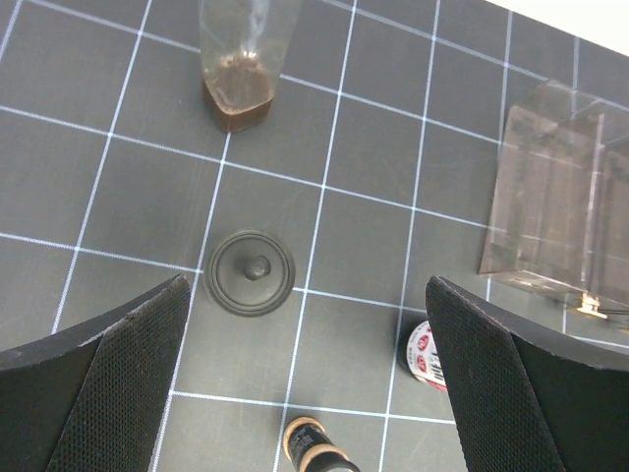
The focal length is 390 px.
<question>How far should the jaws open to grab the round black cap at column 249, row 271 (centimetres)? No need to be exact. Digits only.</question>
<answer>6</answer>
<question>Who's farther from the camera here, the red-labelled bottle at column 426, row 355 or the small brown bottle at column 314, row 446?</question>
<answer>red-labelled bottle</answer>
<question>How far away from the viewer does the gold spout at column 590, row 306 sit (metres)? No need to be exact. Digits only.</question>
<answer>0.42</answer>
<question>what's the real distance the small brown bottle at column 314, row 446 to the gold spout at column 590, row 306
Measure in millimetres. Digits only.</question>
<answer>338</answer>
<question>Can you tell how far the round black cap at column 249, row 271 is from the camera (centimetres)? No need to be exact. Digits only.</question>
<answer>22</answer>
